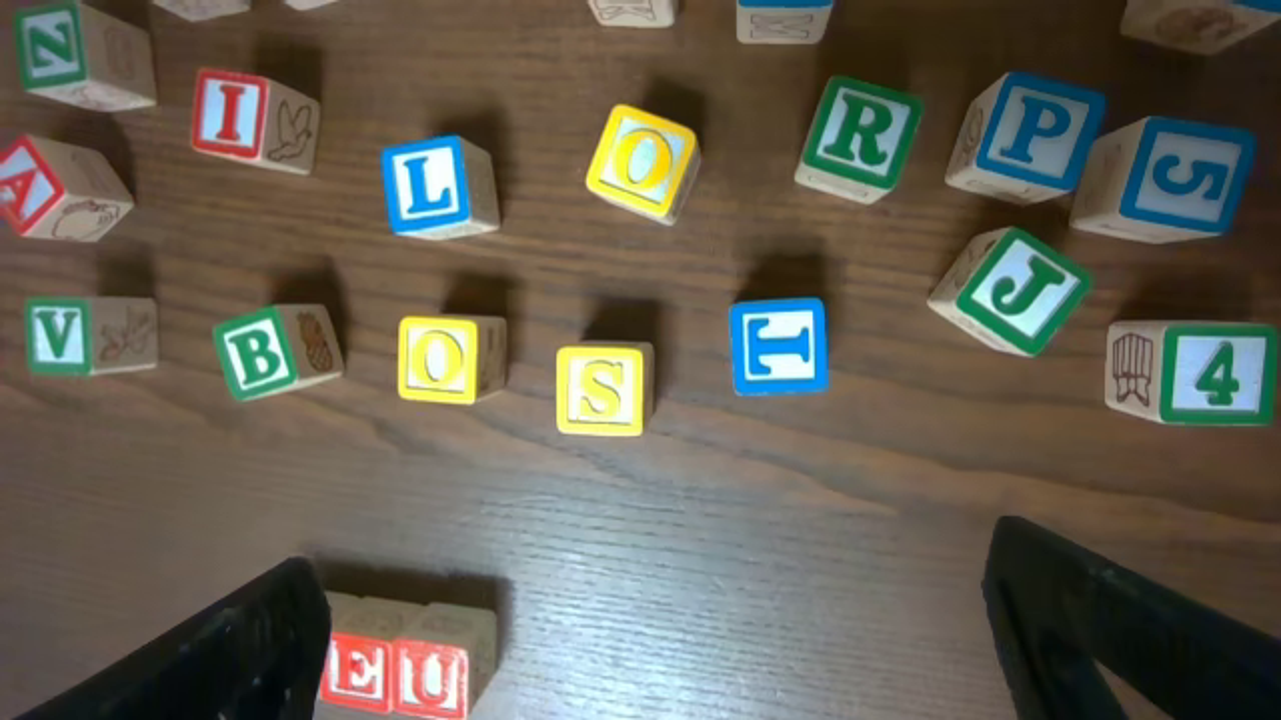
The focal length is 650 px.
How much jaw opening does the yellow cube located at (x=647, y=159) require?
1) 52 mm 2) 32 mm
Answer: 2
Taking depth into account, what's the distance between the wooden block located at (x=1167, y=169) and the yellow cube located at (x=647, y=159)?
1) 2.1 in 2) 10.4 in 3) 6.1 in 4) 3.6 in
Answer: 3
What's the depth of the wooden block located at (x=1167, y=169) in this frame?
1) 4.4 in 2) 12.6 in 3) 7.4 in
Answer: 3
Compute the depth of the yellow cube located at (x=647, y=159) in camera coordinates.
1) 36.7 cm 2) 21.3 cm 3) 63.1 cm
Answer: 2
